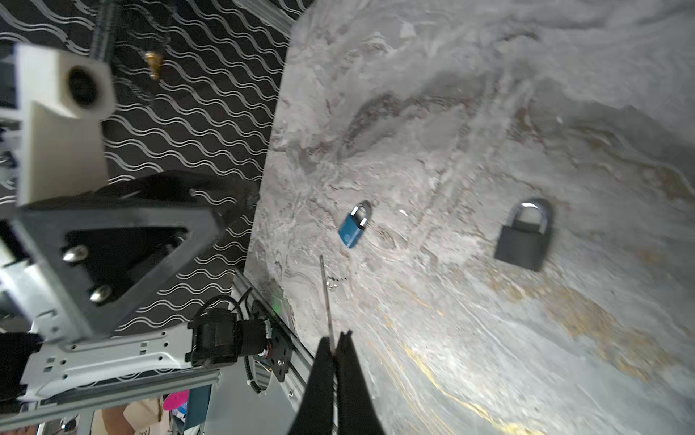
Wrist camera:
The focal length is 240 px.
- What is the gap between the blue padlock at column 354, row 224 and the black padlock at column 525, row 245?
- 0.166 meters
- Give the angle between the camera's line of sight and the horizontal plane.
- 40 deg
